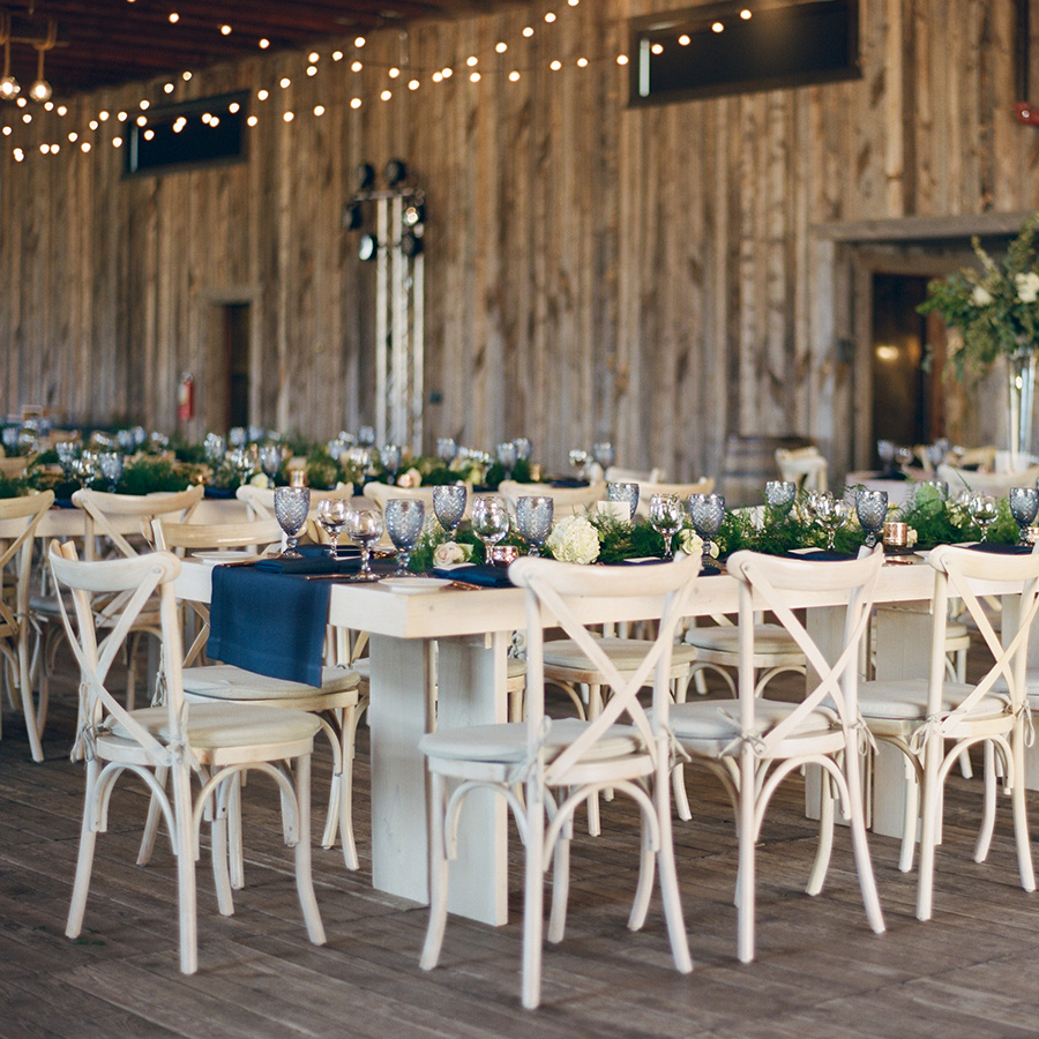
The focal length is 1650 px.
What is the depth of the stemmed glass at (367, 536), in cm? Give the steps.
Opposite edges: (365, 509), (365, 581)
Actual size: about 17.3 cm
Size in pixels = 581 - 509 = 72 px
Depth = focal length * actual size / size in pixels = 1650 * 17.3 / 72 = 396.5 cm
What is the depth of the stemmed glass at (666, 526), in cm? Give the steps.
Opposite edges: (667, 494), (667, 559)
Actual size: about 16.6 cm
Size in pixels = 559 - 494 = 65 px
Depth = focal length * actual size / size in pixels = 1650 * 16.6 / 65 = 421.4 cm
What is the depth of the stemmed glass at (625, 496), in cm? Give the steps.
Opposite edges: (630, 482), (630, 521)
Actual size: about 10.6 cm
Size in pixels = 521 - 482 = 39 px
Depth = focal length * actual size / size in pixels = 1650 * 10.6 / 39 = 448.5 cm
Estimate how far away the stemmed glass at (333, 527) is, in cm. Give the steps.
Opposite edges: (334, 499), (332, 560)
Actual size: about 14.9 cm
Size in pixels = sqrt((334 - 332)^2 + (560 - 499)^2) = 61 px
Depth = focal length * actual size / size in pixels = 1650 * 14.9 / 61 = 403.0 cm
